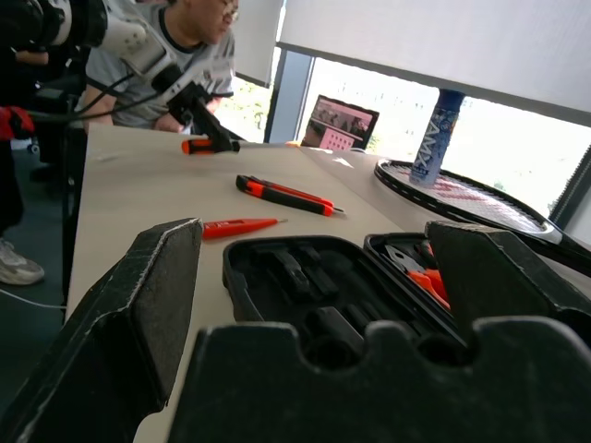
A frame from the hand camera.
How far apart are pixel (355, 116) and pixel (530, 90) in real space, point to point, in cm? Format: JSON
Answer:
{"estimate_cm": 51.4}
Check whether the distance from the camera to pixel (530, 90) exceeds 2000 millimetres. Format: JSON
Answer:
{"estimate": false}
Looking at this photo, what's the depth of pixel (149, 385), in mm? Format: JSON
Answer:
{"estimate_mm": 64}
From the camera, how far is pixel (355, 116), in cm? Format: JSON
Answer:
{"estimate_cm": 113.5}
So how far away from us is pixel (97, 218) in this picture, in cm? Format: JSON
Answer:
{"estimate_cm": 33.4}
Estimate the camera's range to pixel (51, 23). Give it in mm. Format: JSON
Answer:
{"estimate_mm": 368}
